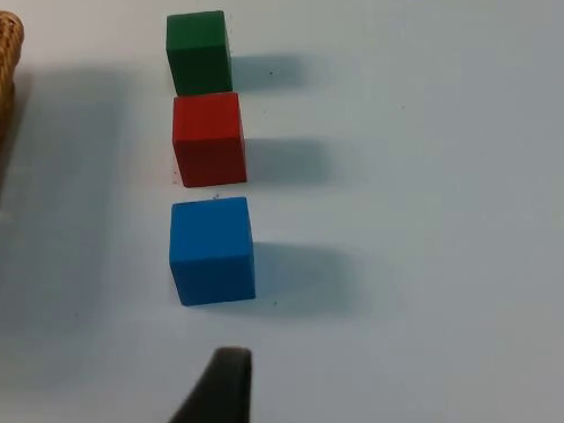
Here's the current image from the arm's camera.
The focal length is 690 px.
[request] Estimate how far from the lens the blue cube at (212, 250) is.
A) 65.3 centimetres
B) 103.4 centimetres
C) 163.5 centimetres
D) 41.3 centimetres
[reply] D) 41.3 centimetres
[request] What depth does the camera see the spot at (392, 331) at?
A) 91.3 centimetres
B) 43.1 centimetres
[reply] B) 43.1 centimetres
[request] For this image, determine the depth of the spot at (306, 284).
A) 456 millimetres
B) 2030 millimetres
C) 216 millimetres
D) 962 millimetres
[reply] A) 456 millimetres
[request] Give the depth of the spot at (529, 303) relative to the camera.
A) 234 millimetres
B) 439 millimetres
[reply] B) 439 millimetres
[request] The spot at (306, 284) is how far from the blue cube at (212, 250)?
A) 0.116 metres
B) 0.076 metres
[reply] B) 0.076 metres
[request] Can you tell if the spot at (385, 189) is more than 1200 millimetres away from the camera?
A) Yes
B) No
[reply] B) No
